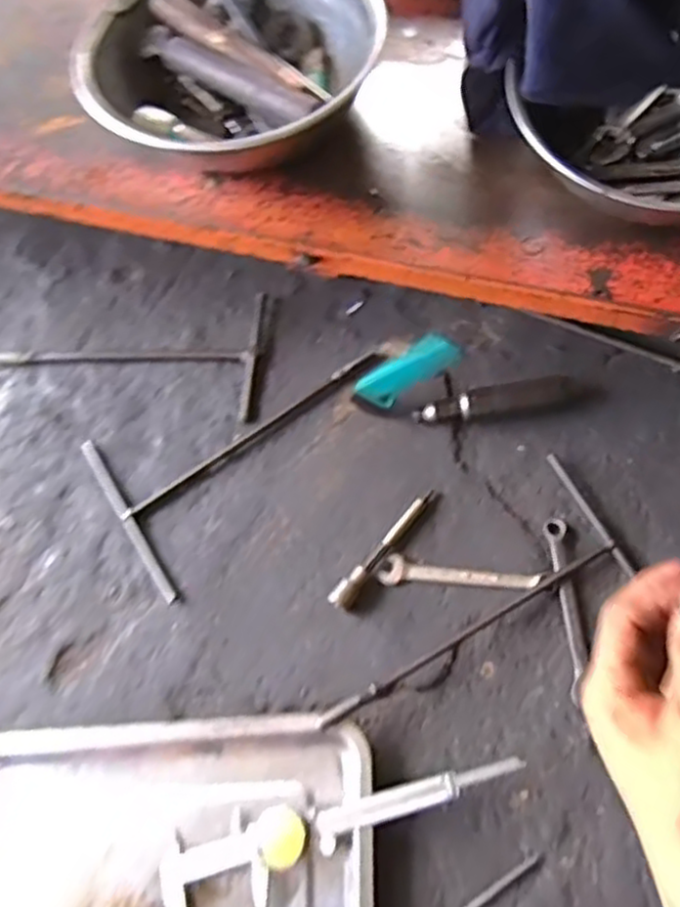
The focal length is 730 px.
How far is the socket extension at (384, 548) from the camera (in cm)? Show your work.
Endpoints: (433, 491), (335, 608)
Physical span ≈ 13.9 cm
Span in the image = sqrt((433 - 335)^2 + (608 - 491)^2) = 153 px
Depth = focal length * physical span / span in the image = 730 * 13.9 / 153 = 66.3 cm
